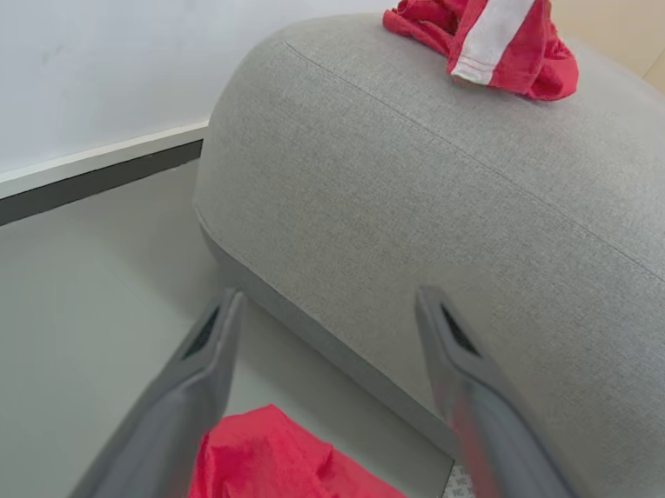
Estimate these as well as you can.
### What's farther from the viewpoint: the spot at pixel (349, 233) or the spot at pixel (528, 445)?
spot at pixel (349, 233)

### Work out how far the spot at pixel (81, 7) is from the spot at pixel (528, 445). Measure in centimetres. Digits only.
56.4

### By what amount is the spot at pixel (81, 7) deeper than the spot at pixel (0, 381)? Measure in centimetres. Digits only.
6.7

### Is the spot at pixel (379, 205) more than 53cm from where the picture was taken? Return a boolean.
False

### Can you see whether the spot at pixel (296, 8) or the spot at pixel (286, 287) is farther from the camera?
spot at pixel (296, 8)

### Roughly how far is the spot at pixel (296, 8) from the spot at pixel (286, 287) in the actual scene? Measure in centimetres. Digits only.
54.4

